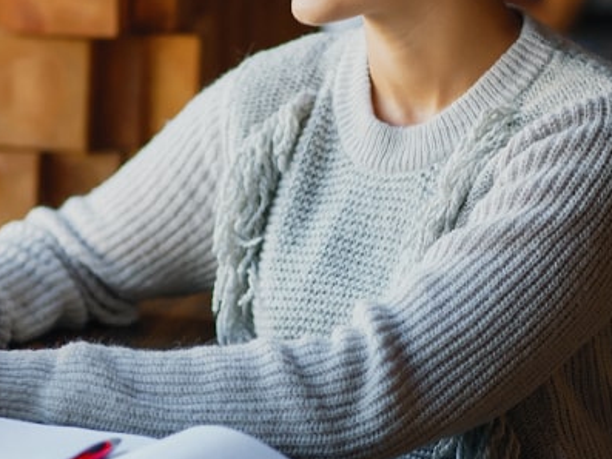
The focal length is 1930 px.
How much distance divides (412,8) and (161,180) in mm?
348

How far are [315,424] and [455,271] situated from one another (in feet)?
0.57

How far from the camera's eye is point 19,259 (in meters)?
1.94

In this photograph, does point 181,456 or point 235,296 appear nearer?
point 181,456

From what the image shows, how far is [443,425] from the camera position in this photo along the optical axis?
5.12 feet

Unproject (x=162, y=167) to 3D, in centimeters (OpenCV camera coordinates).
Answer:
(-15, -6, 199)

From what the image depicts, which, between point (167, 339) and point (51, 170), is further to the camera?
point (51, 170)

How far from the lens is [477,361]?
1.56 metres

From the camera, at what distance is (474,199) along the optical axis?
1.70 metres

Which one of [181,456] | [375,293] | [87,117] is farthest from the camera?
[87,117]

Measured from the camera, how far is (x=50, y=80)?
2277mm

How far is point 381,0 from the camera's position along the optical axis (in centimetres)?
178

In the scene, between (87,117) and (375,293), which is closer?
(375,293)

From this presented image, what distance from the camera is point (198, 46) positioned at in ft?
7.63

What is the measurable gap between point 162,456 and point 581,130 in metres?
0.51

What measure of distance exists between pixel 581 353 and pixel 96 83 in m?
0.81

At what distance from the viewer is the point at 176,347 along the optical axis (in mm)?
1945

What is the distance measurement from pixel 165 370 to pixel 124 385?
0.04 m

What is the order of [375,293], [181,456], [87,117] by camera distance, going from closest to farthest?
1. [181,456]
2. [375,293]
3. [87,117]

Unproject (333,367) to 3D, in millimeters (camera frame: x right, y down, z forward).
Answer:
(22, 109, 1529)

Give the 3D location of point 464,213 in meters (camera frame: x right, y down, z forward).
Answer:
(0.14, -0.01, 1.70)

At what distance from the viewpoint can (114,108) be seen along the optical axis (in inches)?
91.5

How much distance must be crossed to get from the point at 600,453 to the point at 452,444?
5.4 inches
